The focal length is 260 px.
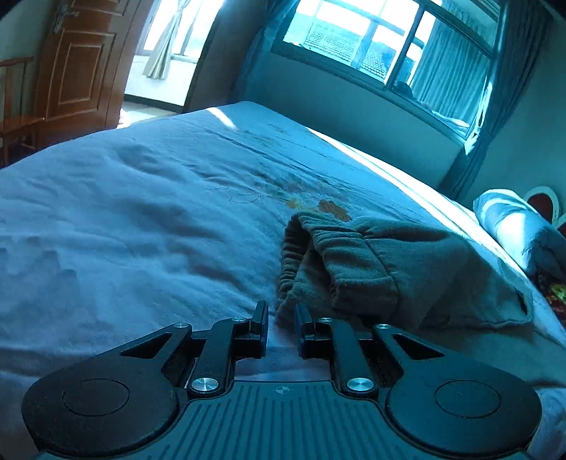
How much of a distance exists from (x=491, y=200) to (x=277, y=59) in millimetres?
1520

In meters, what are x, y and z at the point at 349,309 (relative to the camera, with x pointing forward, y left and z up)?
(0.171, -0.045, -0.043)

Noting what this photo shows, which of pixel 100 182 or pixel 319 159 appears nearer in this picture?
pixel 100 182

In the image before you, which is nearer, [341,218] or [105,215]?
[105,215]

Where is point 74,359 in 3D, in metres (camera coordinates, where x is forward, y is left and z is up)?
(0.102, 0.114, -0.062)

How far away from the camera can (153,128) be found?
430mm

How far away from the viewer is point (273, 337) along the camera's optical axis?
175mm

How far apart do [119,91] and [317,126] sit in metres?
1.66

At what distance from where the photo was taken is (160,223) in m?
0.23

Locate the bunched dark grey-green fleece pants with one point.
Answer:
[357,269]

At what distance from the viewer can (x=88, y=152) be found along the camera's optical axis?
0.867 feet

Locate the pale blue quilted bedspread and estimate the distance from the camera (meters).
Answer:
(123, 226), 0.206 meters

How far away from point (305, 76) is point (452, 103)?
1.37 m

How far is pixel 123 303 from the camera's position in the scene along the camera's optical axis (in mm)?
147

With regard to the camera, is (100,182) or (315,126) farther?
(315,126)

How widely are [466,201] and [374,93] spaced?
1086 mm

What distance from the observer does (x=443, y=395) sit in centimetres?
5.1

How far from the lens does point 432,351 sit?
7.6 centimetres

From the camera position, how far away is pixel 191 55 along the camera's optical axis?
2.59 m
